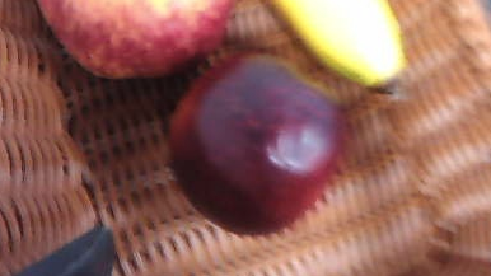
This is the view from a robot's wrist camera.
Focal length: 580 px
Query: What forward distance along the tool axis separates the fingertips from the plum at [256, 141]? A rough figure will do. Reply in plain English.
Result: Depth-wise, along the approach, the plum at [256, 141] lies in front of the fingers by 6 cm.
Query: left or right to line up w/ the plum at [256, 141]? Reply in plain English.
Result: In the photo, the plum at [256, 141] is found to the left of the gripper.
